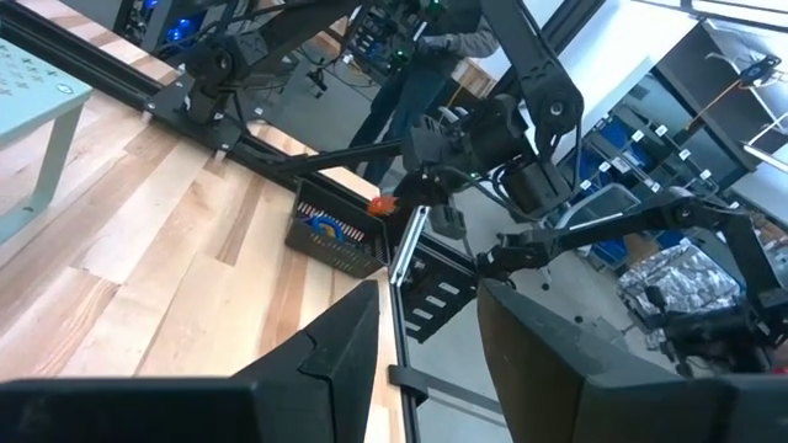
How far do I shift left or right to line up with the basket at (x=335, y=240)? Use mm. About 95 mm left, I think.
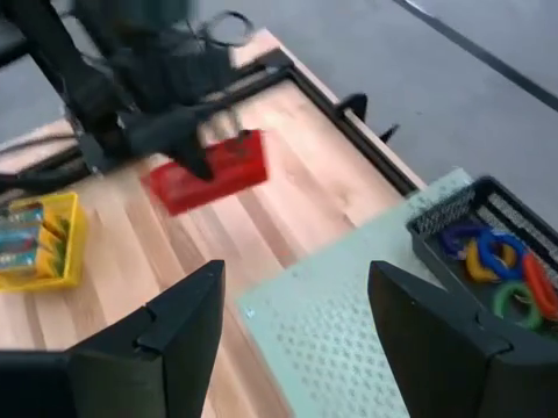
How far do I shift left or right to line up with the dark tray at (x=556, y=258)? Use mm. About 269 mm right, I think.
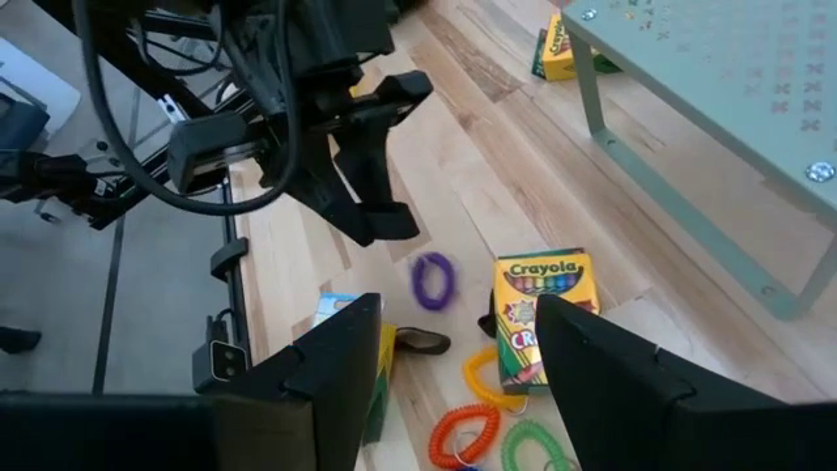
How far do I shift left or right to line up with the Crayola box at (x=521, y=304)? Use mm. About 64 mm right, I think.
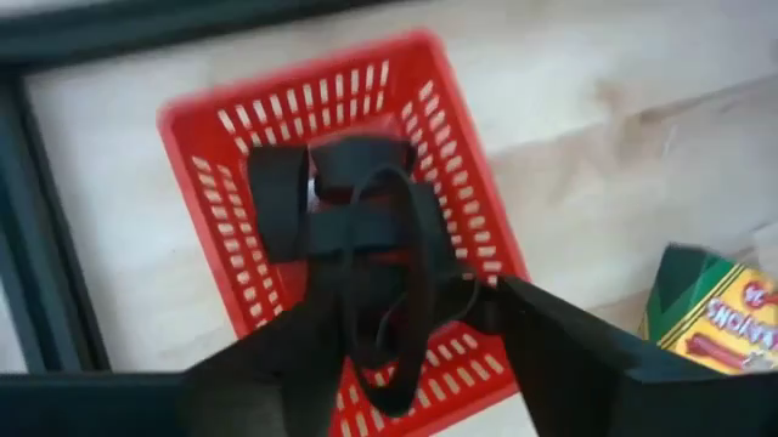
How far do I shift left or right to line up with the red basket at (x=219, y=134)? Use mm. About 83 mm left, I think.
